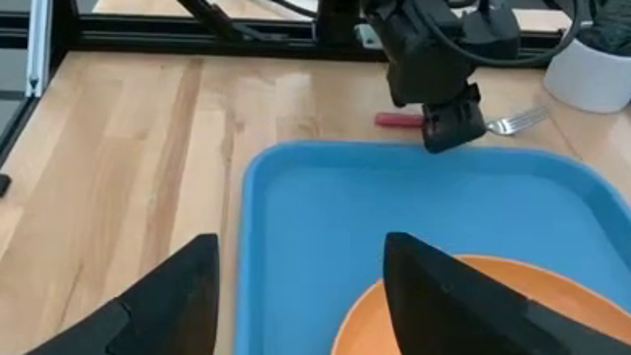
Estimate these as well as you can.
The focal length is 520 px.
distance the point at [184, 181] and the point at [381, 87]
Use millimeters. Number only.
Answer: 276
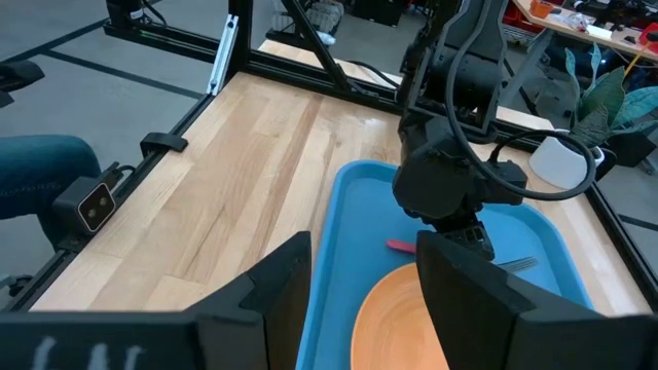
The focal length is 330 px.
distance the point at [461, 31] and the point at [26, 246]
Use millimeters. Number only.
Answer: 1470
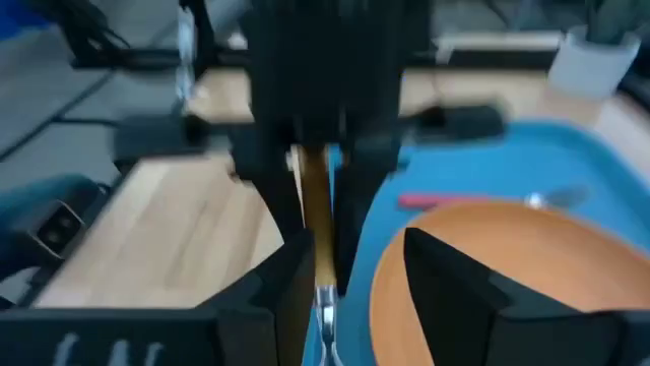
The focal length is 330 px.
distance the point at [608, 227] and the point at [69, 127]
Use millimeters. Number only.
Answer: 2541
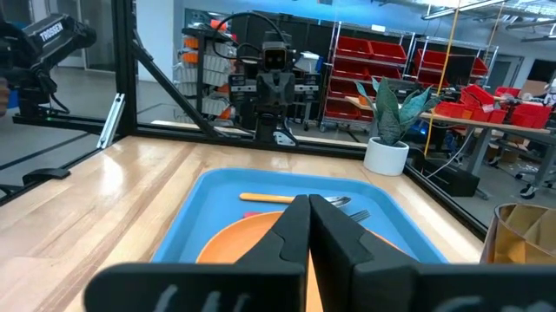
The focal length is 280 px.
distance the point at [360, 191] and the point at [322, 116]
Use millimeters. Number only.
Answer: 3622
